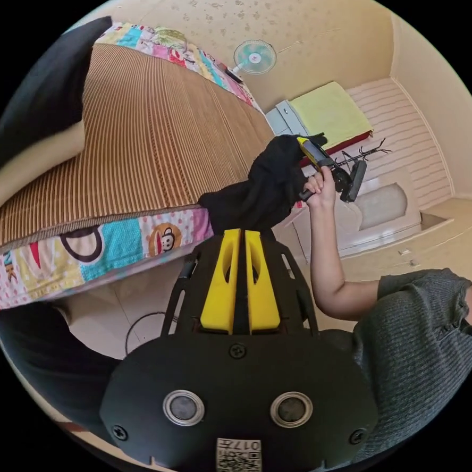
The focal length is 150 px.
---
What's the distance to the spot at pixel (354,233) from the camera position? 197 centimetres
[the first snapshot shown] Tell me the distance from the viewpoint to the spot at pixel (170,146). 33 centimetres
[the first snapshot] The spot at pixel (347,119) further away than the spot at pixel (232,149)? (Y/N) Y
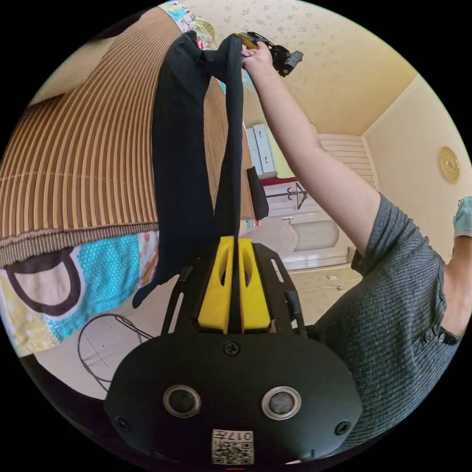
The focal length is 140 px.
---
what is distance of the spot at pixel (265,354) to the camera 4 centimetres
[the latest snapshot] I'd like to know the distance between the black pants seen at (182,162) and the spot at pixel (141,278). 19 centimetres
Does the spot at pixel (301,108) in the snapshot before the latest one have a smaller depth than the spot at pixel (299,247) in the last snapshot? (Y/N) Y
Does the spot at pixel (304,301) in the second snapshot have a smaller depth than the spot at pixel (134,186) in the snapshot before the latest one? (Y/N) N
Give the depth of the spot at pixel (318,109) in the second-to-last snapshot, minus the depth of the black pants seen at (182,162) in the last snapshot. 124 centimetres
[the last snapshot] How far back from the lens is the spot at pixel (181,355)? 4 centimetres
